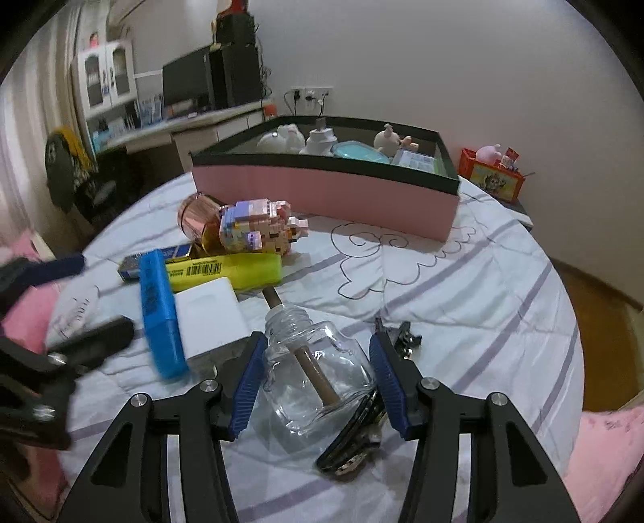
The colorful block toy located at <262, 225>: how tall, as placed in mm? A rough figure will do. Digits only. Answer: 43
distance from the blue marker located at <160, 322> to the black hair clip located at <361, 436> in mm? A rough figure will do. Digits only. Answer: 121
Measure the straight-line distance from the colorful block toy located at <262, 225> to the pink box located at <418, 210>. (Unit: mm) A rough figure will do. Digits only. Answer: 125
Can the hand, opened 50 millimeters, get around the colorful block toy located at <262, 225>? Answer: yes
